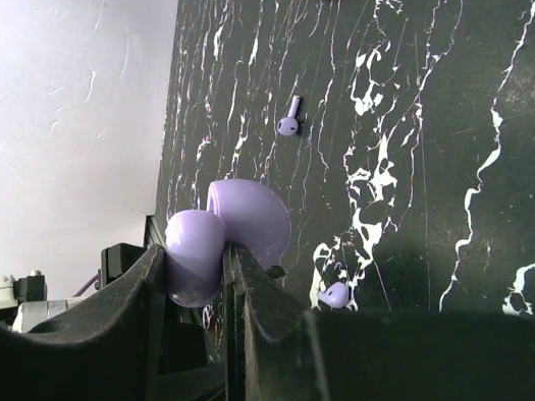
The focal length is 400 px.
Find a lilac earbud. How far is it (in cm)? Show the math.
Position in the image: (336, 294)
Endpoints: (326, 302), (348, 289)
Apparent size = sqrt((348 - 326)^2 + (302 - 289)^2) = 26 px
Real size ≈ 1.8 cm
Depth = focal length * real size / apparent size = 400 * 1.8 / 26 = 27.7 cm
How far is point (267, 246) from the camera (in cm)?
15.0
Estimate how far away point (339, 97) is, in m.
0.277
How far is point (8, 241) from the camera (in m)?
0.812
